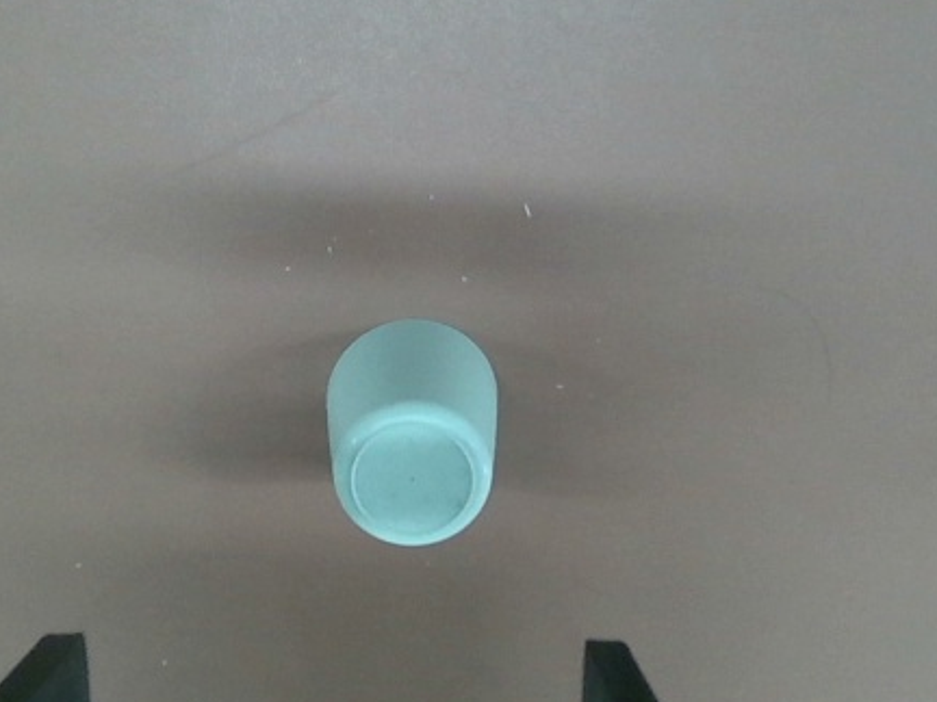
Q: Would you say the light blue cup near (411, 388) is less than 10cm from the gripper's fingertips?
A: No
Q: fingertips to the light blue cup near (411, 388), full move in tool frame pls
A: 1.6cm to the right, 3.0cm up, 14.7cm forward
